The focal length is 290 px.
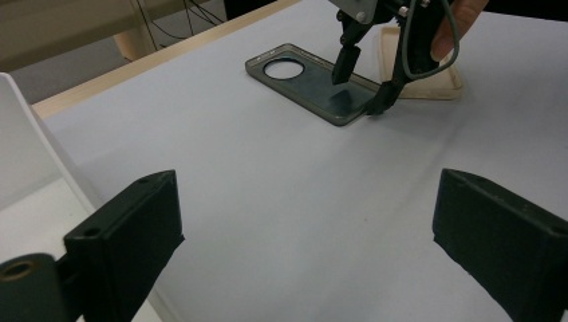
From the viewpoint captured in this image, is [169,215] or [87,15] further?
[87,15]

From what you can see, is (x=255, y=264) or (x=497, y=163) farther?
(x=497, y=163)

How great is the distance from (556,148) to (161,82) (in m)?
0.427

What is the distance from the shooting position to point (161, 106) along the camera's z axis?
13.30 inches

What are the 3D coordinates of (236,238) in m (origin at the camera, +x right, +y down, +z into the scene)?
(-0.034, 0.055, 0.209)

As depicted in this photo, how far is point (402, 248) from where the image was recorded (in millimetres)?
195

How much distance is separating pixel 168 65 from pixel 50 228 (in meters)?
0.268

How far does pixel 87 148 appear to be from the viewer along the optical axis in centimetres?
29.2

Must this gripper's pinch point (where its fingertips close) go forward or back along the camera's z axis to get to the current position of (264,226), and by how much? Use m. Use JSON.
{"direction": "forward", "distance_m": 0.102}

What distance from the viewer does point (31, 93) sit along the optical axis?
1.774 meters

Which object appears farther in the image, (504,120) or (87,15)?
(87,15)

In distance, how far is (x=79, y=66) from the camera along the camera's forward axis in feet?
6.491

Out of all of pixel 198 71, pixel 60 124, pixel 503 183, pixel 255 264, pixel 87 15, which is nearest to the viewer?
pixel 255 264

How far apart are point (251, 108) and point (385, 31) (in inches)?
9.53

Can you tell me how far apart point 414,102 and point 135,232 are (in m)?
0.309

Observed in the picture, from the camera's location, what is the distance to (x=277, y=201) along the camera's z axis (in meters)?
0.230

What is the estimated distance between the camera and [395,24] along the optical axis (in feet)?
1.459

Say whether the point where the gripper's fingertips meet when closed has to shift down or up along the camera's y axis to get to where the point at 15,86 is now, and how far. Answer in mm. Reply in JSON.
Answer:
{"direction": "up", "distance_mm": 57}

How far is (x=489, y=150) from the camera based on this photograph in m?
0.254

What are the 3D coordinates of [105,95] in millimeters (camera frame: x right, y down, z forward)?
(-226, -82, 365)

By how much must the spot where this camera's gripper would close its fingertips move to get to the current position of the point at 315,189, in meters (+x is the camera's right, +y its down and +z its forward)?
(0.016, 0.016, 0.122)

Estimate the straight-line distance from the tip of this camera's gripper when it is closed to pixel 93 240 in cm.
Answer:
7.4

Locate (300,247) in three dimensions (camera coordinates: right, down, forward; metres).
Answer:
(0.012, 0.060, 0.201)

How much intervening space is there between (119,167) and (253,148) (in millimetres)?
126

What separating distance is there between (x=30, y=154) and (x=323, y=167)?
0.245 metres

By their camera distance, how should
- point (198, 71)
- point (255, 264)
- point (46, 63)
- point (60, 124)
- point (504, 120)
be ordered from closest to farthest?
point (255, 264) < point (504, 120) < point (60, 124) < point (198, 71) < point (46, 63)

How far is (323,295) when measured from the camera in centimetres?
17.7
